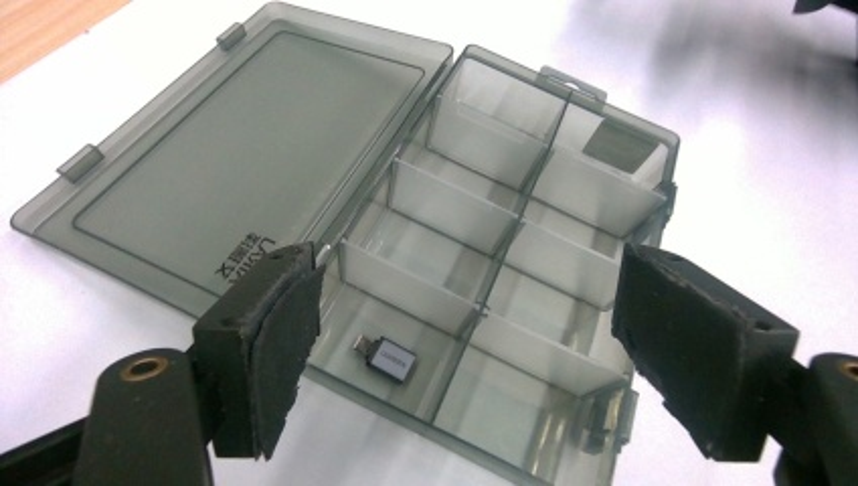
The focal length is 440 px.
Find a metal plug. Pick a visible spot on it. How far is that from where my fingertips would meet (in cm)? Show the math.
Where the fingertips would meet: pixel (468, 268), depth: about 11.2 cm
Metal plug: pixel (387, 357), depth: about 18.8 cm
Ahead = object depth - fingertip depth = 18.8 - 11.2 = 7.6 cm
Right of the fingertips: about -2.8 cm
Down from the fingertips: about 4.3 cm
Straight-line distance = sqrt(ahead^2 + right^2 + down^2) = sqrt(7.6^2 + (-2.8)^2 + 4.3^2) = 9.2 cm
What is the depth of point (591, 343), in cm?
21.5
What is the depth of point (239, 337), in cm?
6.5
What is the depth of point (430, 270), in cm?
22.0
